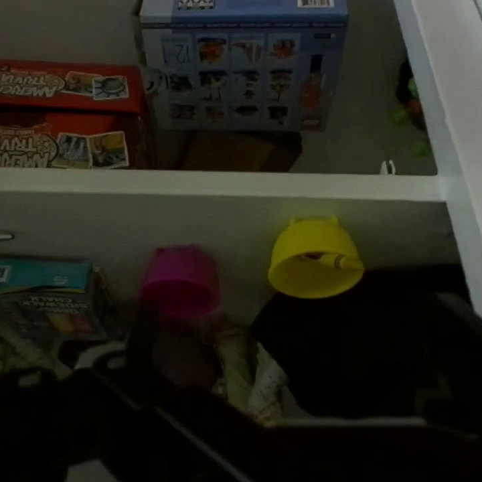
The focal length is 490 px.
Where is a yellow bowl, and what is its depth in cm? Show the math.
Pixel: (312, 238)
Edge pixels: (269, 261), (360, 255)
Apparent size = √((360 - 269)² + (261 - 255)²) = 91 px
Actual size ≈ 5.5 cm
Depth = focal length × actual size / apparent size = 490 × 5.5 / 91 = 29.6 cm
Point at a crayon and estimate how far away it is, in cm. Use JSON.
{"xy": [339, 261], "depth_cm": 29.7}
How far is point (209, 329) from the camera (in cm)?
45.0
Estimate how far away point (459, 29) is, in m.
0.344
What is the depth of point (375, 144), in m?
0.613
